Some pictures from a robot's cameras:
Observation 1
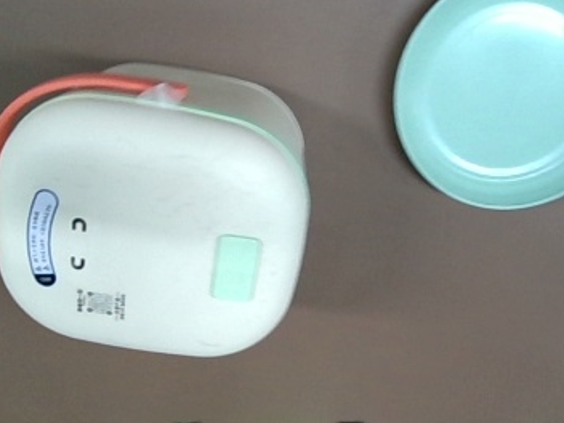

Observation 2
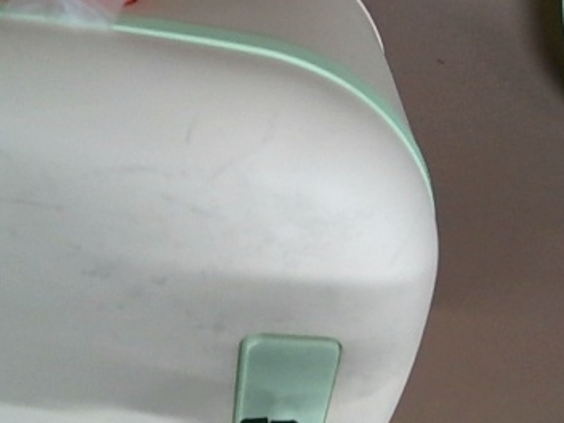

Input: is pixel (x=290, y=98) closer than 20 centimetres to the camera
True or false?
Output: True
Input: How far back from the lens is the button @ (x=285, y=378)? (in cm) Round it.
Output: 16 centimetres
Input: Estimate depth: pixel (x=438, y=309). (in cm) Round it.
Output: 39 centimetres
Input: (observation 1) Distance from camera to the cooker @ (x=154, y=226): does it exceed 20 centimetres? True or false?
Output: True
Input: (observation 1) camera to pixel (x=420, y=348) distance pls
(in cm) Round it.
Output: 61 centimetres
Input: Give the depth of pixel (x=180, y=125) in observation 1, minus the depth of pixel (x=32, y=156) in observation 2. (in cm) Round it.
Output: 23 centimetres
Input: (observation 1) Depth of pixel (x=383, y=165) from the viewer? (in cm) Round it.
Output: 54 centimetres
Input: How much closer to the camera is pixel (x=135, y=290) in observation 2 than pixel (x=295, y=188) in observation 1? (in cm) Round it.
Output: 23 centimetres
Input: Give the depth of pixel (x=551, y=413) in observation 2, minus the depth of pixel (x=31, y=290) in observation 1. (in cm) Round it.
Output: 6 centimetres
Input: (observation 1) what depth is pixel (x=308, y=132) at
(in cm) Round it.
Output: 53 centimetres
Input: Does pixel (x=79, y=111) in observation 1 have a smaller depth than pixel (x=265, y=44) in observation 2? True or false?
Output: False
